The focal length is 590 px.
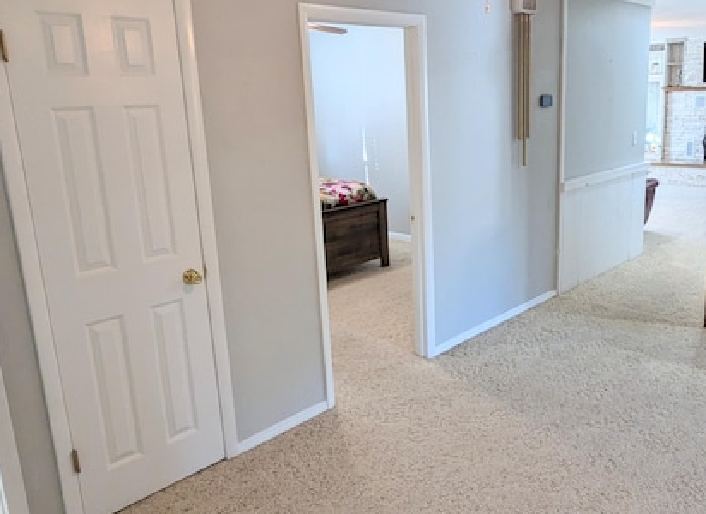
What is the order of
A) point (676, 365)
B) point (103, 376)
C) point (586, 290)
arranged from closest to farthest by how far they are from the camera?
point (103, 376) < point (676, 365) < point (586, 290)

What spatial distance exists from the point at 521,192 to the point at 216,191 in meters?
2.35

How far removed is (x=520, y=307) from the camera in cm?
433

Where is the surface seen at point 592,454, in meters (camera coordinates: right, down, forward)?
(1.10, 0.91, 2.62)

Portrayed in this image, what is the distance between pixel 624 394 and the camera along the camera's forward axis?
309 cm

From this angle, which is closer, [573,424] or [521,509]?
[521,509]

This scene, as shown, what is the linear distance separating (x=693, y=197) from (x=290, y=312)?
24.9 feet

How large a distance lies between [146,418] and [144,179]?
995 millimetres

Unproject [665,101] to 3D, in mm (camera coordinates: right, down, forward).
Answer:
(6257, -3103, 11008)

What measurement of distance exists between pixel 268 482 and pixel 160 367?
0.69 m

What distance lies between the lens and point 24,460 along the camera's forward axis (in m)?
2.32

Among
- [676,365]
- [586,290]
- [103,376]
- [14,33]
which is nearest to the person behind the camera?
[14,33]

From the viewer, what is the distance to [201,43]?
247cm

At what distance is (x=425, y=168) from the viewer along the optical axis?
345cm

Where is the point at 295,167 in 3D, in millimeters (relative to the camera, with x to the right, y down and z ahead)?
(-265, -434, 2854)

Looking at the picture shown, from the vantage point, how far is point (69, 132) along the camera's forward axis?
2.21m

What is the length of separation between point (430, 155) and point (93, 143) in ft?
6.11

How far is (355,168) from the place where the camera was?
7.19 metres

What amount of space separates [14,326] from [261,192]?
42.2 inches

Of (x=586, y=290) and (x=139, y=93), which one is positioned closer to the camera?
(x=139, y=93)

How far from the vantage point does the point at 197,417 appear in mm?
2746

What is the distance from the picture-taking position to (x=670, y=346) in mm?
3611

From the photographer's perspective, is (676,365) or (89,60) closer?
(89,60)
